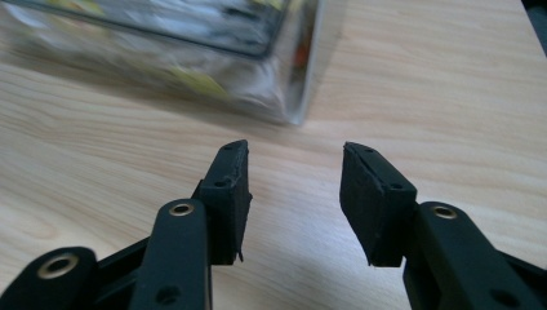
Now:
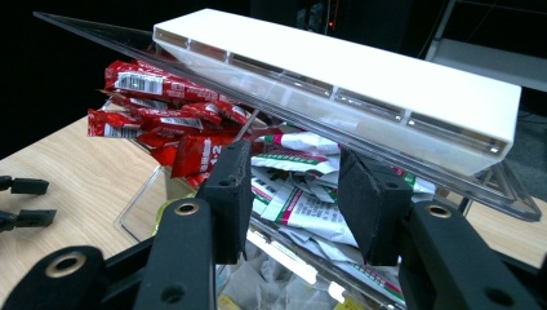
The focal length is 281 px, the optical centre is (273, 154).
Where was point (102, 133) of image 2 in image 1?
out of view
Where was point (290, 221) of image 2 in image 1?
out of view
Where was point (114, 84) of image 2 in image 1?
out of view
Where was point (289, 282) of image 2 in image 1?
out of view
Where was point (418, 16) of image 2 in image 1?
out of view
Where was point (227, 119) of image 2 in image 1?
out of view
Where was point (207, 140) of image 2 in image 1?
out of view
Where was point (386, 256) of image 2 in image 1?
on the gripper
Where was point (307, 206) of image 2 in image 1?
out of view
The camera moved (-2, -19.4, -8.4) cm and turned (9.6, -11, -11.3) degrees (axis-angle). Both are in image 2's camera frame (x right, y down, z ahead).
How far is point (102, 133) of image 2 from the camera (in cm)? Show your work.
In image 1: out of view, so can't triangulate
Depth ≈ 19.3 cm
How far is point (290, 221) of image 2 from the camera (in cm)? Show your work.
In image 1: out of view, so can't triangulate
Depth ≈ 15.1 cm
